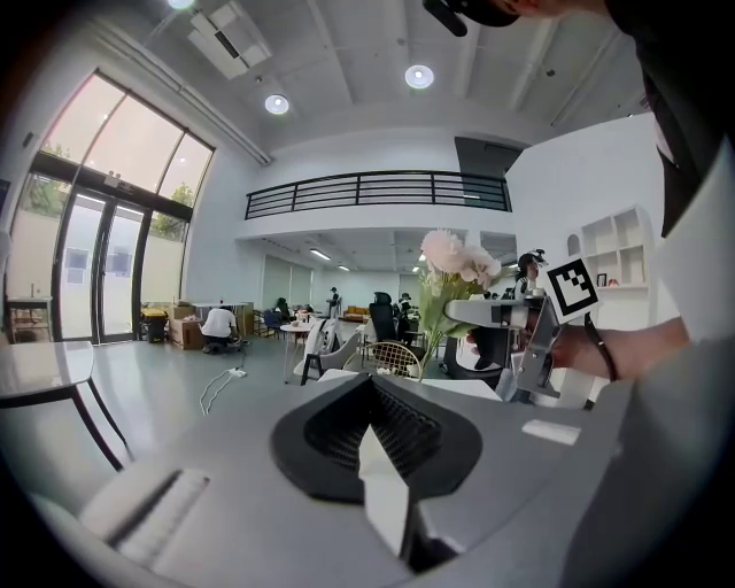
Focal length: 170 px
How far from the camera would you say the flowers at (454,258) is (m)?

0.20

What distance separates point (300,224) from the camera (m)?

3.35

I'd like to know the distance between point (307,296) and the flowers at (454,258). Measure in m.

7.09

